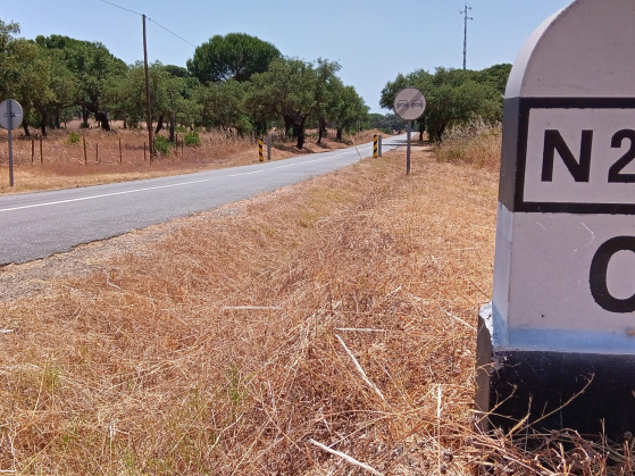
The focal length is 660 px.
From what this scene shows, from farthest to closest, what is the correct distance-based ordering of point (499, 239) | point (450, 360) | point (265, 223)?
point (265, 223)
point (450, 360)
point (499, 239)

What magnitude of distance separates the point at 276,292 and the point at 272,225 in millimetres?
4595

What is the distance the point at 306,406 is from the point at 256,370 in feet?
1.86

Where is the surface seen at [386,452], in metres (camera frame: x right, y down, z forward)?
(0.22, 0.69, 2.09)

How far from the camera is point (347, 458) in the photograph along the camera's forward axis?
77.6 inches

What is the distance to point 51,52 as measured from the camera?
67140 mm

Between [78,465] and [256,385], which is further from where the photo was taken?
[256,385]

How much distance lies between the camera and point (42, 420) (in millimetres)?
2720

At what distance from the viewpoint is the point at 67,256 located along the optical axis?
6702 millimetres

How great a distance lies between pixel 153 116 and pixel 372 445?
55.7 m

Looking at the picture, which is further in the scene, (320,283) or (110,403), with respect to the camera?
(320,283)

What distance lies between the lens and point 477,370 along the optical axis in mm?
2205

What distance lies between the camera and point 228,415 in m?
2.68

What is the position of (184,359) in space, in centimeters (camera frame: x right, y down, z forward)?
(-74, 68, 363)

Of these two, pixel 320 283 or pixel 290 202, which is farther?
pixel 290 202

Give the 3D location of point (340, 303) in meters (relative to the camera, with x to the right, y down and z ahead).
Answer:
(0.13, 0.37, 3.71)

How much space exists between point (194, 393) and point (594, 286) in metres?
1.83

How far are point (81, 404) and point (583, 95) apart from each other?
7.96 feet

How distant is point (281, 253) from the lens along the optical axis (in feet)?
26.8

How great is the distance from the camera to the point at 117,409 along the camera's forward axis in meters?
2.96

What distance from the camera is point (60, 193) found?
15.4 metres

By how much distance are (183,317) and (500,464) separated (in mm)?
3064

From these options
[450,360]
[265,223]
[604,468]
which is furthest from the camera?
[265,223]
